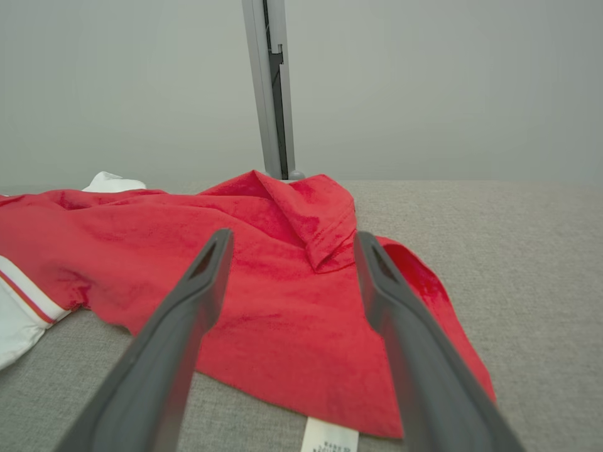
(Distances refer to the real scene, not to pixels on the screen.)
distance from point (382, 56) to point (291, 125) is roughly 22 cm
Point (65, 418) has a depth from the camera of 16 cm.
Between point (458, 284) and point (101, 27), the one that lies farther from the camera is point (101, 27).
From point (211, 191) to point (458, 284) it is 23 cm.
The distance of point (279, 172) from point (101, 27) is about 46 cm.
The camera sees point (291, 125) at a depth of 66 cm.
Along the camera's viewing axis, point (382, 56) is 57 cm out.
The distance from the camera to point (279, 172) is 72 cm.
